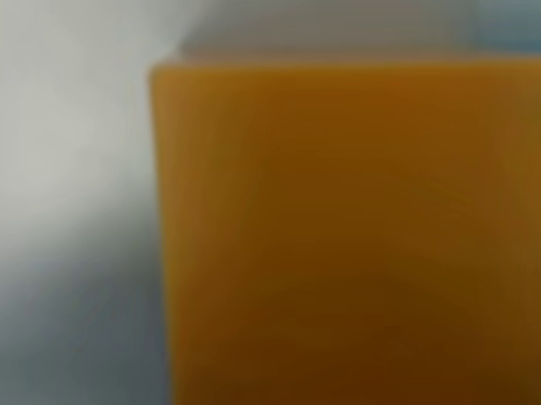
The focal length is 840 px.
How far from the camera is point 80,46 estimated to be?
4.53 inches

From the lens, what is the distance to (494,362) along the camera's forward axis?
96mm

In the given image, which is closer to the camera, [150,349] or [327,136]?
[327,136]

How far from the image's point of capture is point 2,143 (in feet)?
0.385

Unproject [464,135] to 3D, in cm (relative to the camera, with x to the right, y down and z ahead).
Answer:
(2.1, -0.7, 8.9)

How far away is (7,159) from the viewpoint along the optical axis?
118mm

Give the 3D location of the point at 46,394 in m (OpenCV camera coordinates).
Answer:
(-0.033, 0.028, 0.124)

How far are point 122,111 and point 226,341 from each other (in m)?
0.040

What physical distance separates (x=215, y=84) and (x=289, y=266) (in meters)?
0.021

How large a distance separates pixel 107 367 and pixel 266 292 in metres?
0.042

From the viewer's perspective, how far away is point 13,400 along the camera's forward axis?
124 millimetres

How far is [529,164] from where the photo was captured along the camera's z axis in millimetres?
91

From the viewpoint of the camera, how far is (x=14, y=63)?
0.379 ft

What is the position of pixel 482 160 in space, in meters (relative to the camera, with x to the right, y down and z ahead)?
(0.023, -0.004, 0.090)

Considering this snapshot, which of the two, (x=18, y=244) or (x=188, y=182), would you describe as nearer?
(x=188, y=182)

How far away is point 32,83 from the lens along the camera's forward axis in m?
0.116

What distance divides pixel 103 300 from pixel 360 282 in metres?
0.045

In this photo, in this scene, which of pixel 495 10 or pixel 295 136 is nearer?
pixel 295 136

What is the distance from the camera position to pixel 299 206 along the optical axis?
90mm

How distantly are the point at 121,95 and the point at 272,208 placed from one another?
0.037 m

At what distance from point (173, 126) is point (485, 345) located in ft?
0.140
